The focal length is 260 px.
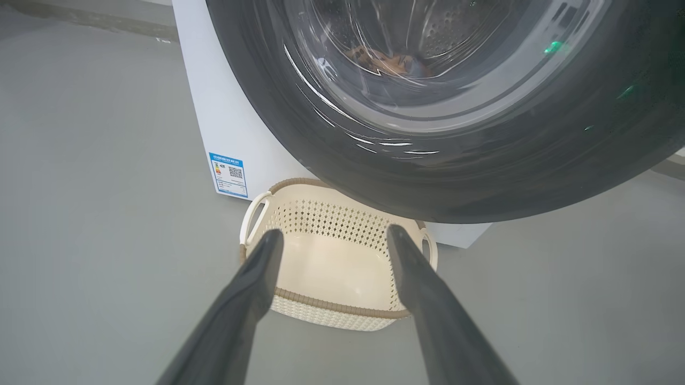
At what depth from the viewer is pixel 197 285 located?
0.434 meters

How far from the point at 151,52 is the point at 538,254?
1358 mm

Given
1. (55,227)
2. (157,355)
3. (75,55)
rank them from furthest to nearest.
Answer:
(75,55) → (55,227) → (157,355)

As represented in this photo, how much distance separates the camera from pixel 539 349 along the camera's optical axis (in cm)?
45.1

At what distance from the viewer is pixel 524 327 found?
1.565 ft

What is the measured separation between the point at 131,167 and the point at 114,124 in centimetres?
18.5

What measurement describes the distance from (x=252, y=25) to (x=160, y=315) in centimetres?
43.5

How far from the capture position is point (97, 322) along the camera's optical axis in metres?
0.368

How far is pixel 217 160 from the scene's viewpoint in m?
0.488

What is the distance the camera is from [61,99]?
66.9 centimetres

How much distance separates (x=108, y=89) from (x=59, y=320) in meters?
0.671

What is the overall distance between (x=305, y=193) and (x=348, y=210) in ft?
0.287

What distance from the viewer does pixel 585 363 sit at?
443 millimetres

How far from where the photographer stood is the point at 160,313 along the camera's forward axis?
1.294ft

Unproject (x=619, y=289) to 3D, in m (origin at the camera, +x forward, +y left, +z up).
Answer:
(0.582, -0.655, -0.245)

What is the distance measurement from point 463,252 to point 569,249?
31.4cm

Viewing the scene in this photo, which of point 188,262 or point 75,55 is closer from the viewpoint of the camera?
point 188,262

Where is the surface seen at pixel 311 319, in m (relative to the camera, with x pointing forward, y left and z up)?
(0.403, 0.048, -0.208)

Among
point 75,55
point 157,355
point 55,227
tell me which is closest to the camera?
point 157,355

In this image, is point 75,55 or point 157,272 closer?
point 157,272

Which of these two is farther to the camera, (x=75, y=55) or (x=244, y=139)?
(x=75, y=55)

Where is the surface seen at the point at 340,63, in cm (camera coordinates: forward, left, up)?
(35.6, 0.4, 16.7)

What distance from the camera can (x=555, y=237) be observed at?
0.667 metres
